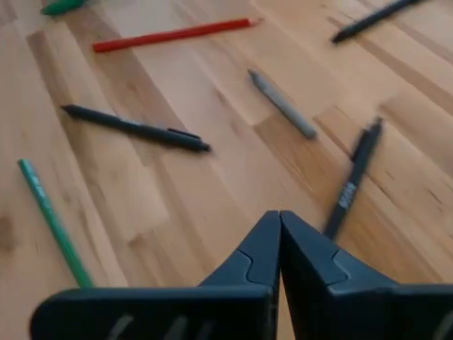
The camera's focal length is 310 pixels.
Q: Suppose the picture is mirrored top-to-bottom. Is the grey crayon then to the left or right of the red pencil seen at x=175, y=35?
A: Right
Q: A horizontal line sweeps down the photo from the top edge. Which of the green pencil seen at x=53, y=222 or the grey crayon does it touch first?
A: The grey crayon
Q: In standard image coordinates, is the x value of the green pencil seen at x=53, y=222 greater than half the image width?
A: No
Q: If the red pencil seen at x=175, y=35 is struck on the side facing toward the grey crayon, which way does it get knocked from the camera's view, right or left?
A: Left
Q: The green pencil seen at x=53, y=222 would end up on which side, right or left, if the picture were turned through 180°?
A: Right
Q: If you crop this photo from the top edge downward, is the green pencil seen at x=53, y=222 the last of the two to be cut away, compared with the grey crayon?
A: Yes
